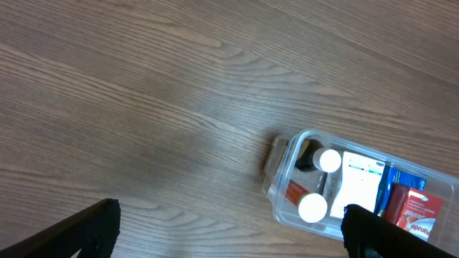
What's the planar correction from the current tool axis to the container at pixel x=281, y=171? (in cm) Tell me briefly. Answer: Move the gripper 6.9 cm right and 11.8 cm down.
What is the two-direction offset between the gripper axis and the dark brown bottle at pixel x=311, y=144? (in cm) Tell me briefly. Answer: You'd move 11.8 cm right and 9.6 cm down.
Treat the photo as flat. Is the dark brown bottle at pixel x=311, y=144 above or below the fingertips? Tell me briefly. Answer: In the photo, the dark brown bottle at pixel x=311, y=144 is above the fingertips.
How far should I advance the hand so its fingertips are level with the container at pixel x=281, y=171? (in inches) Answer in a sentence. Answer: Along where the gripper points, the separation between its tips and the container at pixel x=281, y=171 is 7.4 in.
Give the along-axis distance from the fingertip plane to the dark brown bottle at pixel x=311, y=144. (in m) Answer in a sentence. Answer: The approach-axis offset between the TCP and the dark brown bottle at pixel x=311, y=144 is 0.224 m.
